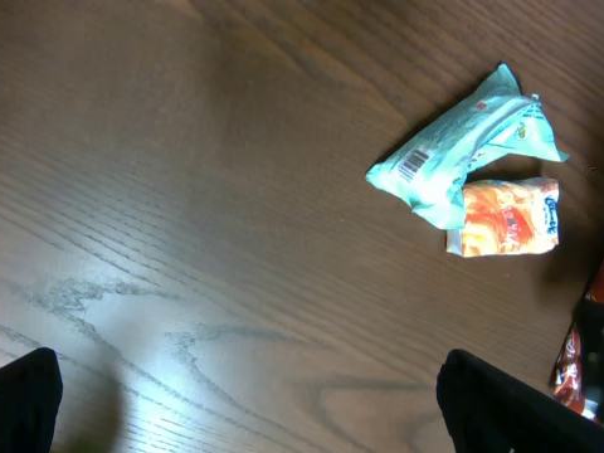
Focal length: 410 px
How wide does the hand have to open to take the orange packet at (512, 208)? In millimeters, please. 67 millimeters
Estimate the distance that separates the green packet at (495, 126) and the orange packet at (512, 208). In millimeters, please. 66 millimeters
